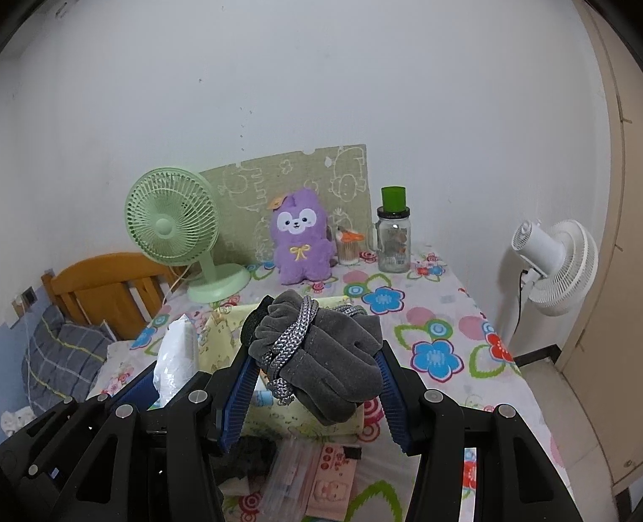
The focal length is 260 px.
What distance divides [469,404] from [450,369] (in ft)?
0.21

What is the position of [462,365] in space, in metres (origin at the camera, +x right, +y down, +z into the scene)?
(0.204, 0.146, 0.310)

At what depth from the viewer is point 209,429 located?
6.1cm

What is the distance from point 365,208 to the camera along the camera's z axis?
65.8 centimetres

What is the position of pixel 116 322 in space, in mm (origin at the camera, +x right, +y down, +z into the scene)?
(-845, 236, 801)

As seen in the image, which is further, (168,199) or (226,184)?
(226,184)

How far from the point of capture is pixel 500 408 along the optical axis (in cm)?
5.9

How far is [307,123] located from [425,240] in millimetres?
440

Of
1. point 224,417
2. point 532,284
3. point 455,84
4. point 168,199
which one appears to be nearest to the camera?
point 224,417

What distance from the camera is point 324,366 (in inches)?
3.54

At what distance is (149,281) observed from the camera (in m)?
0.72

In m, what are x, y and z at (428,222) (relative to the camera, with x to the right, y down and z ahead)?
(0.294, -0.108, 0.666)

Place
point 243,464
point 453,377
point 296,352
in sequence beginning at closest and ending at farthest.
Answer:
point 296,352
point 243,464
point 453,377

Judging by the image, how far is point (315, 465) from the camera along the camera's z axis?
0.21 m

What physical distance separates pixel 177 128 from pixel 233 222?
1.039 feet

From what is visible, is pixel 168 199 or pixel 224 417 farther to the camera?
pixel 168 199

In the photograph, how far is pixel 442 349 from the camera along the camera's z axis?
0.35 metres

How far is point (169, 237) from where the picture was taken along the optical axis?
44.2 centimetres

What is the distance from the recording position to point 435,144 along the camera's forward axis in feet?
1.89

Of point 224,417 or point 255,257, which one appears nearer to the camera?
point 224,417

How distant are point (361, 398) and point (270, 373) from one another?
0.04 metres

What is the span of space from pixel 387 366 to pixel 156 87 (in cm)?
82.0
